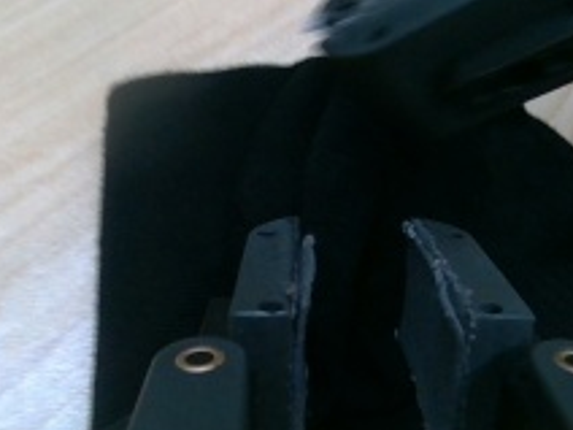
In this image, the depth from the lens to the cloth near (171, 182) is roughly 13 cm.
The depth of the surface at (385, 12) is 8 cm.
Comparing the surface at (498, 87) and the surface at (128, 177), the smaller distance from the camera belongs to the surface at (498, 87).
